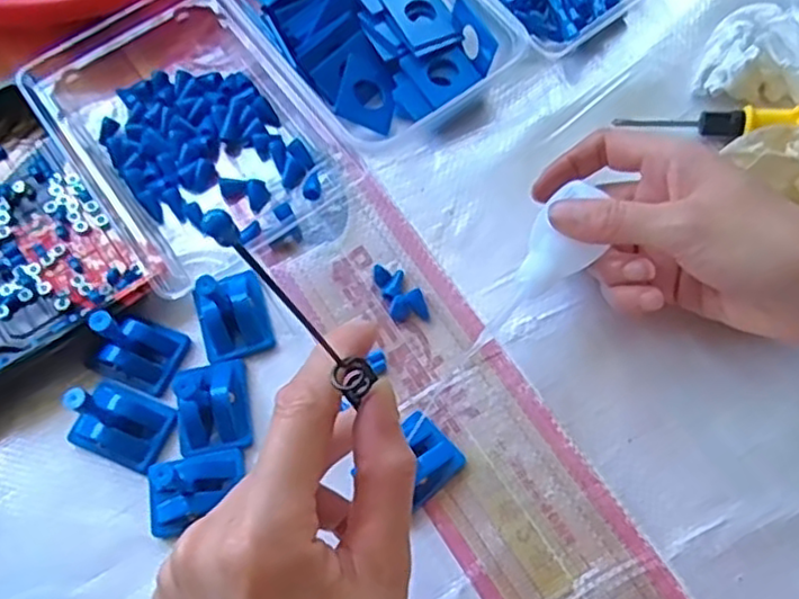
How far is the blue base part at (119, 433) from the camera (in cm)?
34.1
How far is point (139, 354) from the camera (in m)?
0.337
